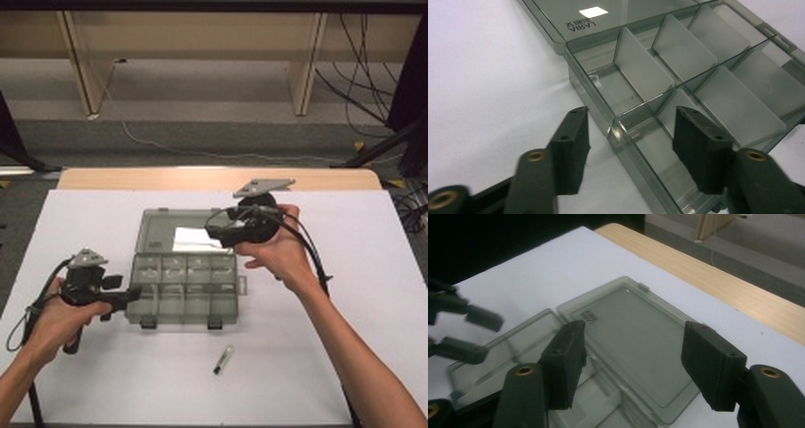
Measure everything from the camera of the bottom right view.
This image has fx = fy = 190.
> Could you estimate how far the spot at (505, 283) is from the camera? A rough figure will do.
360 millimeters from the camera.
> Could you figure out which of the spot at (623, 325) and the spot at (679, 359) is farther away?
The spot at (623, 325) is the farther one.
> Check whether the spot at (525, 334) lies at a greater depth than the spot at (564, 397). Return a boolean.
True
